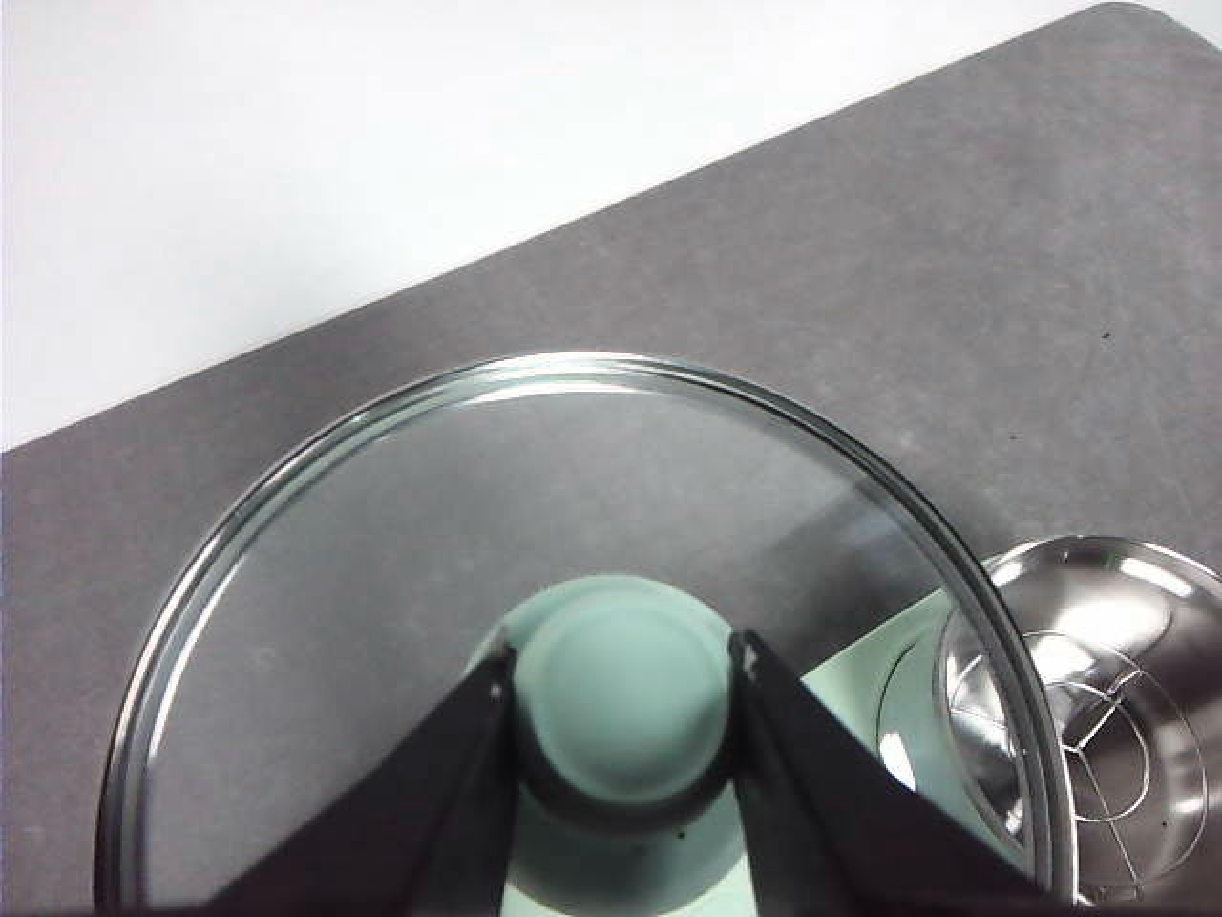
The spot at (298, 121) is 0.152 m above the tabletop.
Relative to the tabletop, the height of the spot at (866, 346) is 0.000 m.
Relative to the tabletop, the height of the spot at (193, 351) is 0.020 m.
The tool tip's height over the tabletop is 0.348 m.
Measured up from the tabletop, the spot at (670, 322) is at 0.000 m.
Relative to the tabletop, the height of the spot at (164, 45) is 0.211 m.
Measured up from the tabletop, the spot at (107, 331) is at 0.061 m.
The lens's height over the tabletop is 0.468 m.
